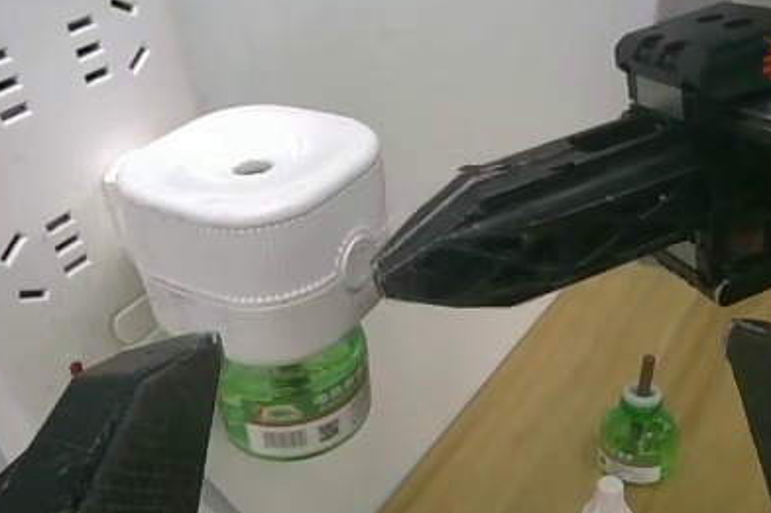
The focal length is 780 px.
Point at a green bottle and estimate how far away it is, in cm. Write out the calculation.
Pixel: (638, 429)
Endpoints: (602, 420), (673, 420)
Size in pixels = 673 - 602 = 71 px
True size ≈ 3.8 cm
Distance from the camera = focal length × true size / size in pixels = 780 × 3.8 / 71 = 41.7 cm
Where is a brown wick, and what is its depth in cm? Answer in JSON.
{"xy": [642, 390], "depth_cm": 41.3}
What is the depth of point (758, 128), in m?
0.153
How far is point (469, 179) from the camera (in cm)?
16.5
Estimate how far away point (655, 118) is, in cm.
17.1
